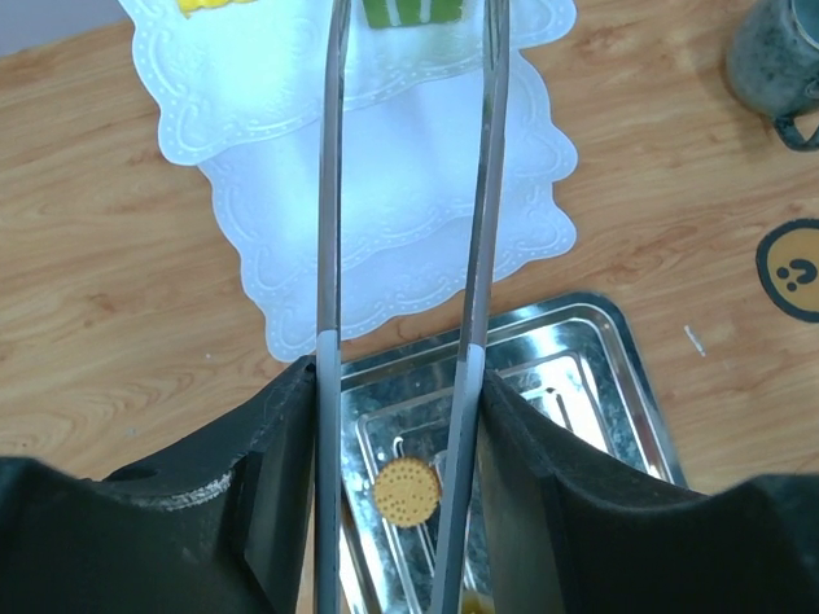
Operator: Determine the left-right offset of the yellow cookie @ (406, 483) from the fingertips. Report lengths in centimeters.
Robot: right: 0.2 cm
Operator: i need the depth for the yellow cookie @ (406, 483)
Report lengths in centimeters.
Robot: 41.0 cm
